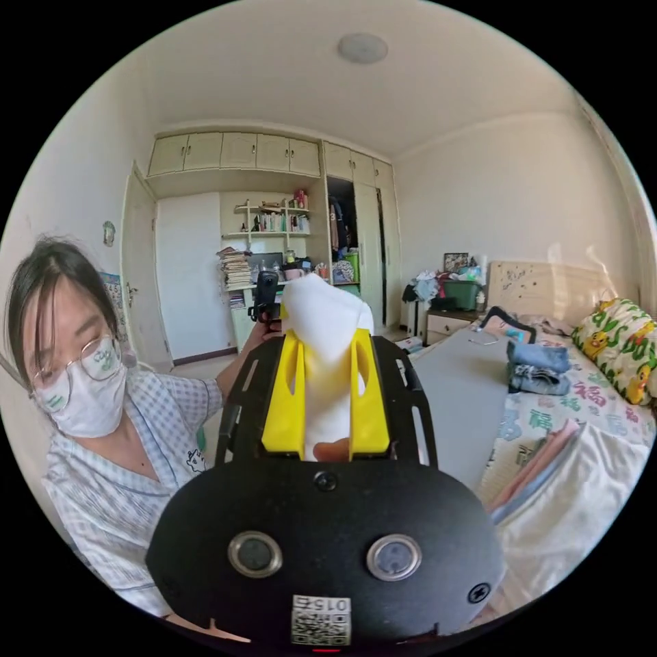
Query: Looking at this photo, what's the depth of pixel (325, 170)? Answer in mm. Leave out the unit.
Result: 2051
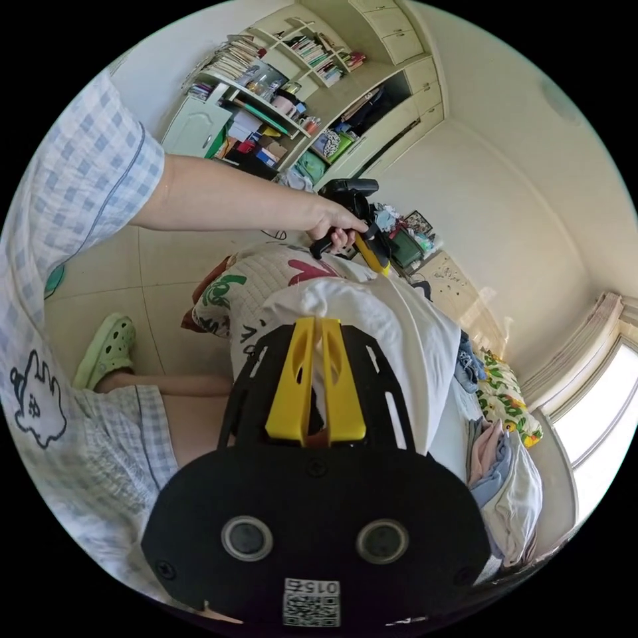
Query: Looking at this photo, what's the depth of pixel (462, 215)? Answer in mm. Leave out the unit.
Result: 1858
